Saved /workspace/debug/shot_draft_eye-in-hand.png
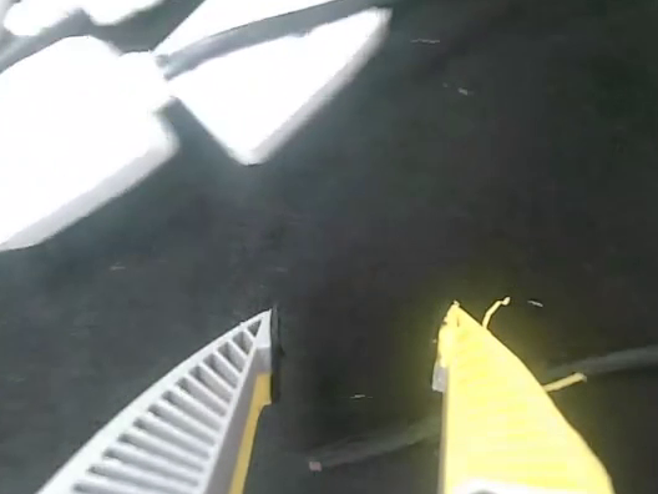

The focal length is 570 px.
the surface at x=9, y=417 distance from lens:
14.5 centimeters.
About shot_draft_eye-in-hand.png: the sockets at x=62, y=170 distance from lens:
12.6 centimeters.
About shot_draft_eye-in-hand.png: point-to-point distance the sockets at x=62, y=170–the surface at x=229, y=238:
4.3 centimeters.
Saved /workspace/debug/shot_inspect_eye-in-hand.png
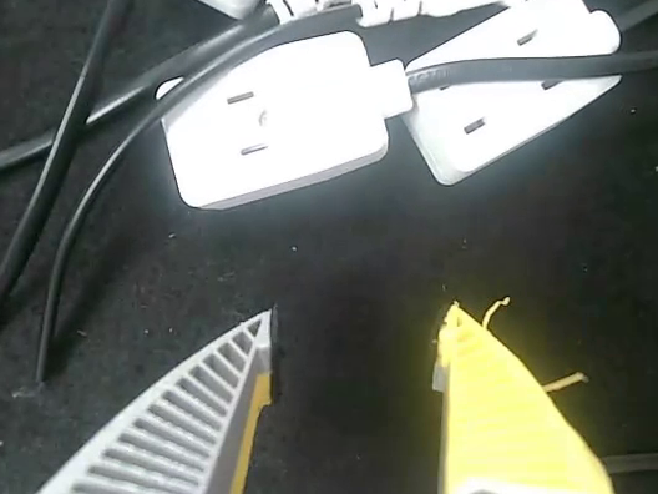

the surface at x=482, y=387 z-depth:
10.4 centimeters.
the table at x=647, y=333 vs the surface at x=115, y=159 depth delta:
2.4 centimeters.
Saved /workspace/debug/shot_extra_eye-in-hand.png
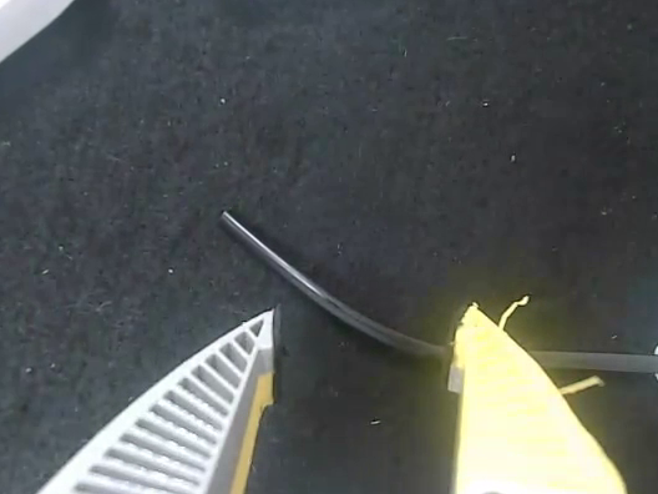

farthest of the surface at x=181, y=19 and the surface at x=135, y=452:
The surface at x=181, y=19.
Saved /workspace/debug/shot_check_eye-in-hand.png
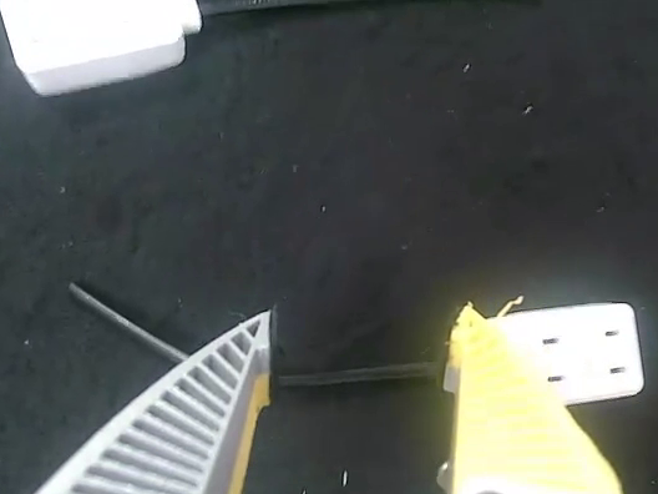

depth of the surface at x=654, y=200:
21.9 centimeters.
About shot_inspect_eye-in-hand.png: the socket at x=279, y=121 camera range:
13.1 centimeters.
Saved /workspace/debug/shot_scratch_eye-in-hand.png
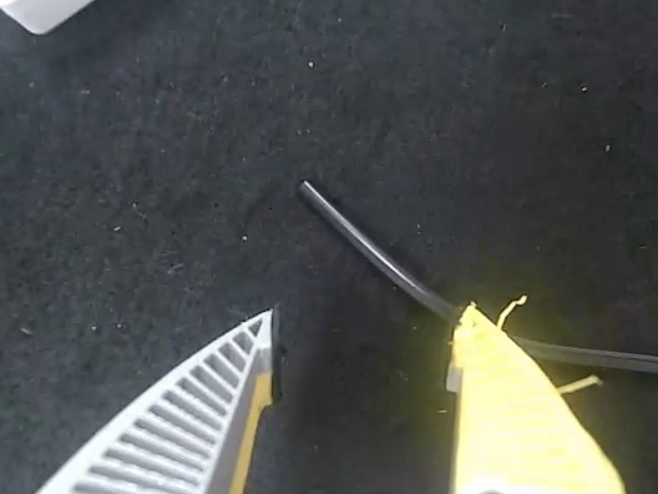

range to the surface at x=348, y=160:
15.3 centimeters.
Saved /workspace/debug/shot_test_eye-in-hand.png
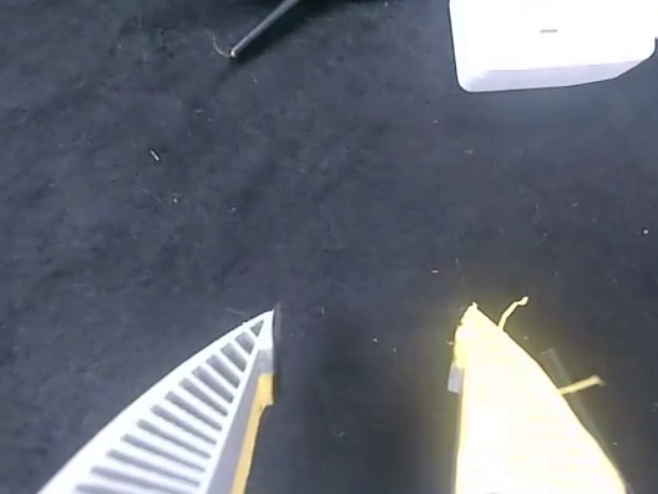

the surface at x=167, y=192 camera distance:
15.3 centimeters.
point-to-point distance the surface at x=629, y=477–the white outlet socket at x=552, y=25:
12.5 centimeters.
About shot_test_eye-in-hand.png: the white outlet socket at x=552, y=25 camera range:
14.6 centimeters.
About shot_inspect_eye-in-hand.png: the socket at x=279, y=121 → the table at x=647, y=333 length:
11.3 centimeters.
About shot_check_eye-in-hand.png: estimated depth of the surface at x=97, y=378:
17.6 centimeters.
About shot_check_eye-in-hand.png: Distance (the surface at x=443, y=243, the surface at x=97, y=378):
12.3 centimeters.
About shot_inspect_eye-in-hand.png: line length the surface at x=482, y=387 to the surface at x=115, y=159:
9.3 centimeters.
